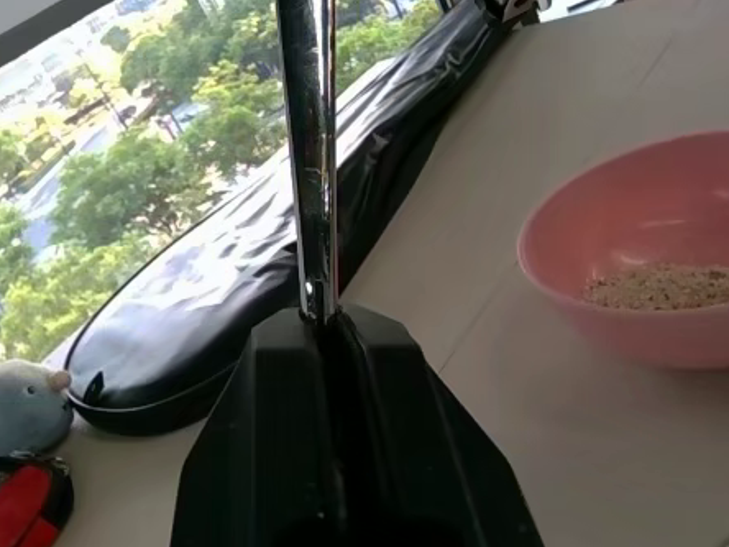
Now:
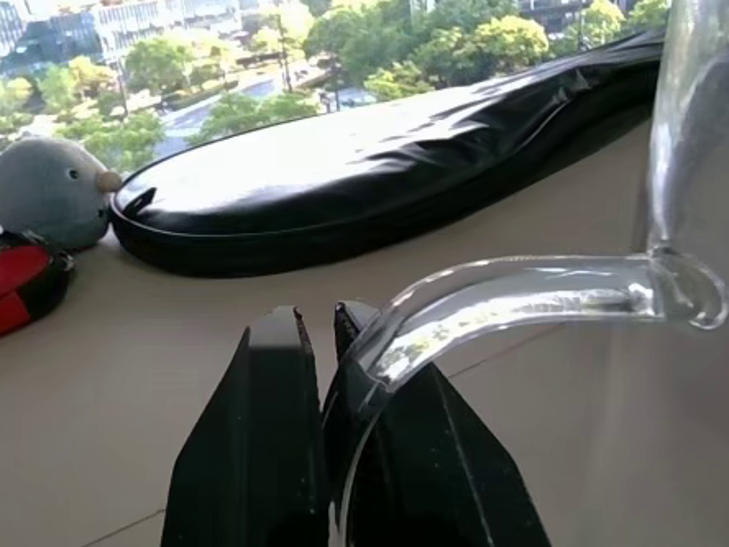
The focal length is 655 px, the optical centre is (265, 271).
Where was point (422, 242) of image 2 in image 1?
hidden
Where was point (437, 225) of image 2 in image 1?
hidden
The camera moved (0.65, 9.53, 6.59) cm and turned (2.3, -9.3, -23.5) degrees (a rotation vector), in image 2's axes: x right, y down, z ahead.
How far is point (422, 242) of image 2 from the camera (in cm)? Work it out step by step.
In image 1: hidden, so can't triangulate
Depth ≈ 37.2 cm
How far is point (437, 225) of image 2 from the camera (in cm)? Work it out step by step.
In image 1: hidden, so can't triangulate
Depth ≈ 37.6 cm
